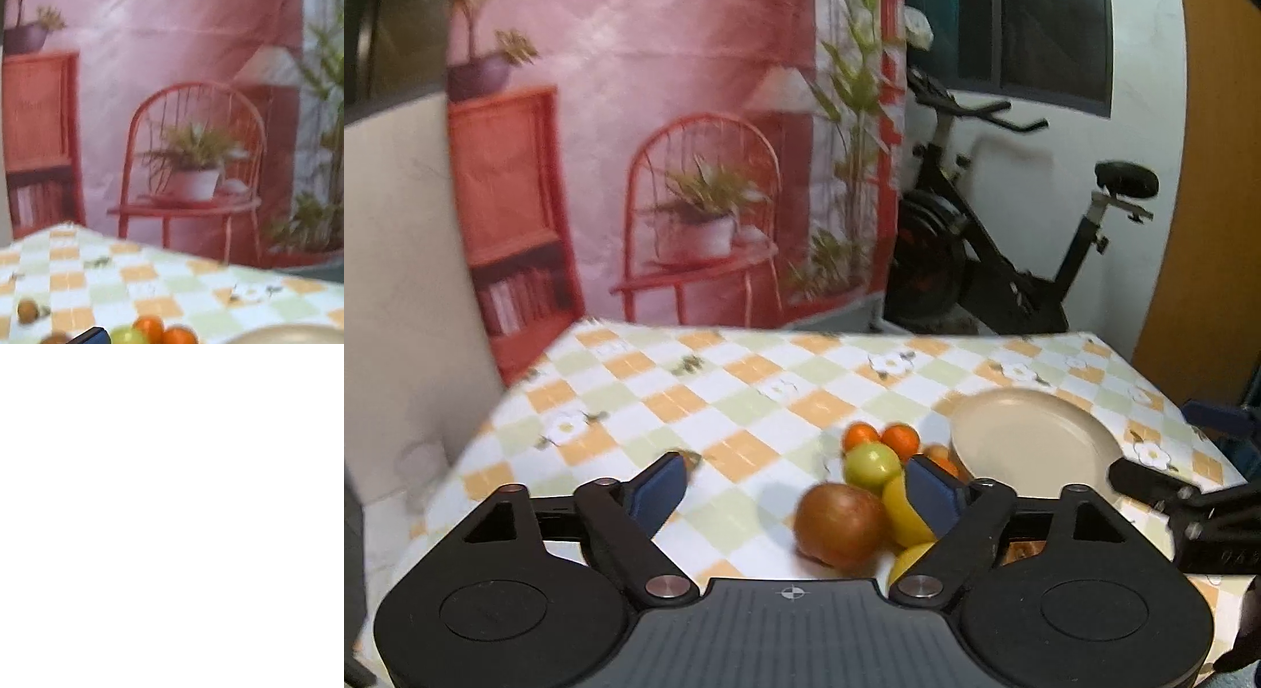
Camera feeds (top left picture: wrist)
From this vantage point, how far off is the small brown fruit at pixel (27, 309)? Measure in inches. I'd estimate 16.2 in.
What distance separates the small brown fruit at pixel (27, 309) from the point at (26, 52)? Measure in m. I'd say 0.713 m.
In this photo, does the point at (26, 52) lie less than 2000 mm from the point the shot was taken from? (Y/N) Y
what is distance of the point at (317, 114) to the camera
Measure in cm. Depth: 111.7 cm.
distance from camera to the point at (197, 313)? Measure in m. It's roughly 0.437 m from the lens.
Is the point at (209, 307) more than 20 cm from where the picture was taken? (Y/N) Y
